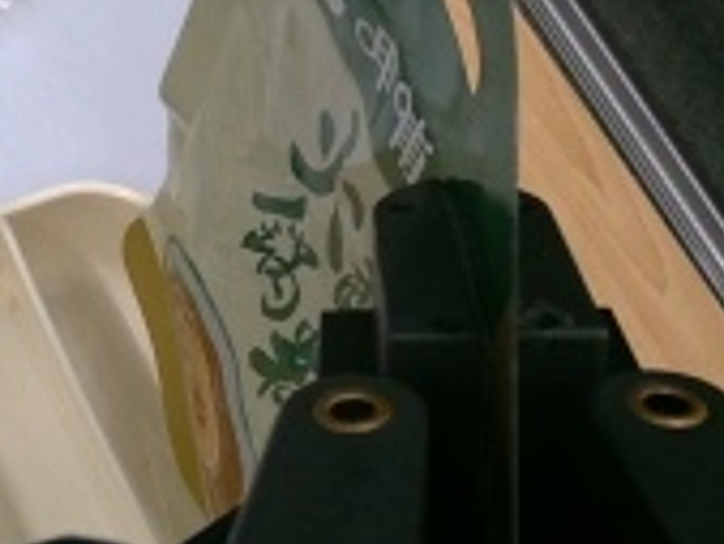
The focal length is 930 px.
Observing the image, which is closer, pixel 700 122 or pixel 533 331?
pixel 533 331

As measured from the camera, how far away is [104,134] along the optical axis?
30.4cm

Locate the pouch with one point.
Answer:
(349,83)

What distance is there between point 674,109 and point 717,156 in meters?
0.093

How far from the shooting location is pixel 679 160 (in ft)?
4.295

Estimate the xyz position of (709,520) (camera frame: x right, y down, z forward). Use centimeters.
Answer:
(2.2, 1.6, 6.0)

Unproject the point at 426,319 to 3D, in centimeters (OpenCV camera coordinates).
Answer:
(0.6, 0.4, 8.0)

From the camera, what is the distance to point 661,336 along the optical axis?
0.376 metres

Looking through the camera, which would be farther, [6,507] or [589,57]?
[589,57]

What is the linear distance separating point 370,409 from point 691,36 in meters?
1.470

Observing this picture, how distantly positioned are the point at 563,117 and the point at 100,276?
211 millimetres

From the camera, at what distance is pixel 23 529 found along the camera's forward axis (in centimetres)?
25.8

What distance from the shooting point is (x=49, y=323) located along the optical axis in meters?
0.265

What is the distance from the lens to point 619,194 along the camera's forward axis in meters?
0.391

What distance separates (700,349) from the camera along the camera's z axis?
0.382 meters

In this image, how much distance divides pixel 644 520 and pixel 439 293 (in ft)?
0.094

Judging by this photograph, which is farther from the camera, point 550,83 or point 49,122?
point 550,83

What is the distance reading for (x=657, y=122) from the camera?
131.9cm
